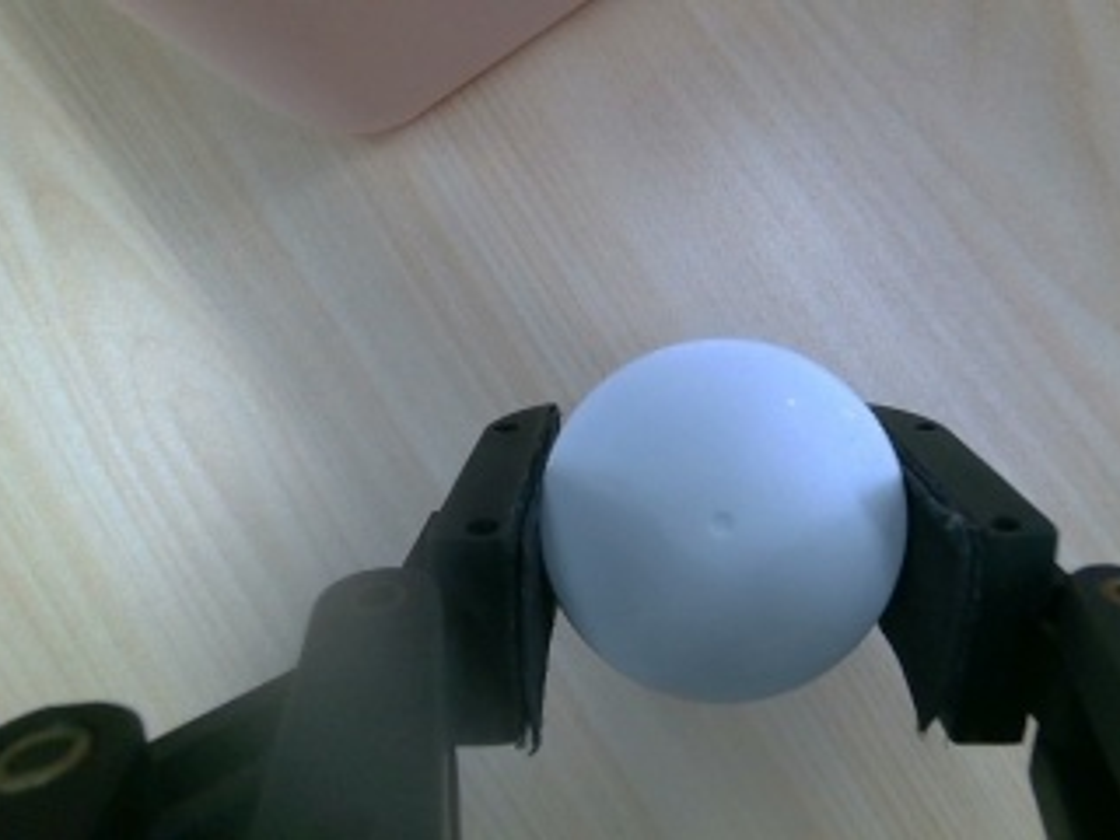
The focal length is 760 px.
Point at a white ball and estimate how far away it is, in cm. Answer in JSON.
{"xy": [726, 509], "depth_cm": 8.1}
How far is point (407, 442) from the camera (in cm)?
15.2
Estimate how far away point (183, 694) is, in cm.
15.5
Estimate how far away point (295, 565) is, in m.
0.154
